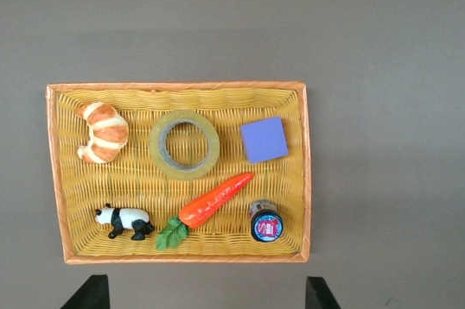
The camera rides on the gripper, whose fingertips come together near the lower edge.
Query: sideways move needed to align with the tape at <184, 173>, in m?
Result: left: 0.062 m
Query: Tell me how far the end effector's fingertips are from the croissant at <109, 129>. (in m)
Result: 0.416 m
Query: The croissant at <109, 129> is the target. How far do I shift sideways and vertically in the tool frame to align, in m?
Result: left: 0.176 m and up: 0.094 m
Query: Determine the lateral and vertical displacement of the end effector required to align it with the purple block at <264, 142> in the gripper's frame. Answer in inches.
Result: right: 2.6 in and up: 2.9 in
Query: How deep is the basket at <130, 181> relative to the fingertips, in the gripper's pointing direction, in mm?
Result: 417 mm
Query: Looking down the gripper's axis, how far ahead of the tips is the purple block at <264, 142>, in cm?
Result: 35.3 cm
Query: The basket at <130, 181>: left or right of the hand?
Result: left
